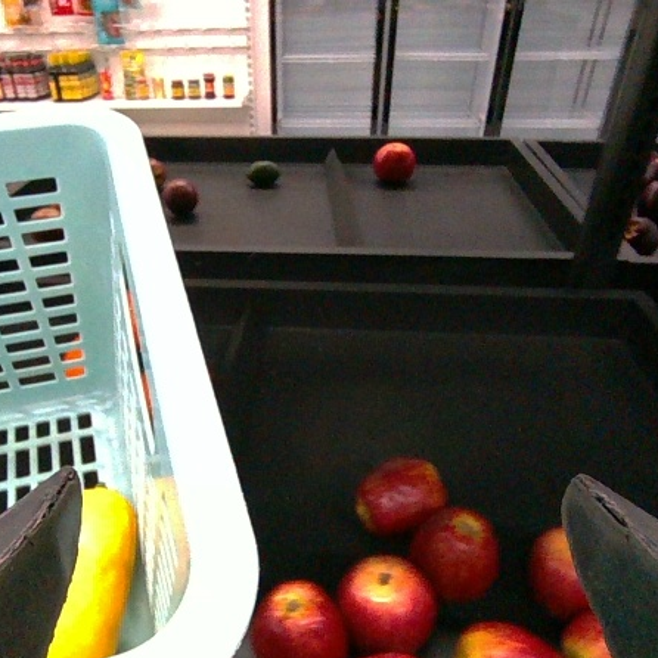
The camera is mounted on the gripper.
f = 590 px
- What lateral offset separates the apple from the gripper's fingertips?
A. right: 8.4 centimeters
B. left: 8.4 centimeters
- A
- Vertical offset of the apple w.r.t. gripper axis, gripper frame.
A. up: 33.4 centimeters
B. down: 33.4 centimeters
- B
